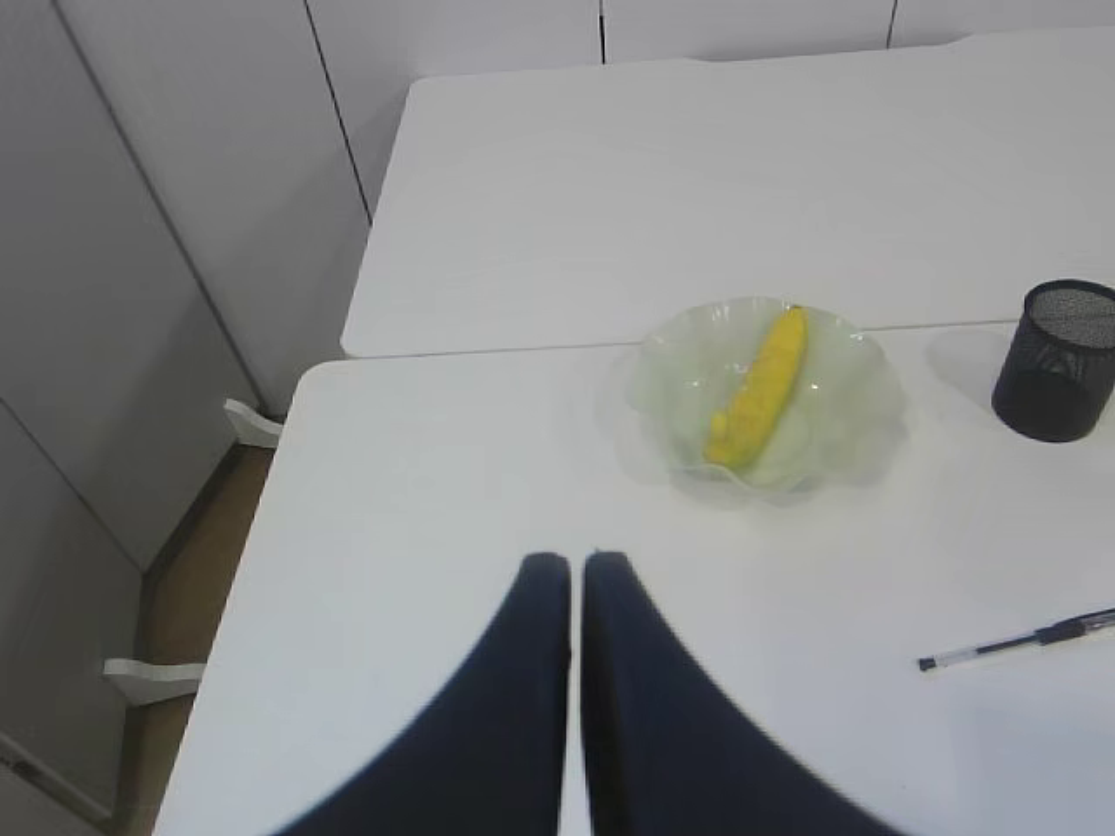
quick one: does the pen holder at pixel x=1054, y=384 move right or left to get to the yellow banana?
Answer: Left.
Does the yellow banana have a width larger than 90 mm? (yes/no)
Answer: No.
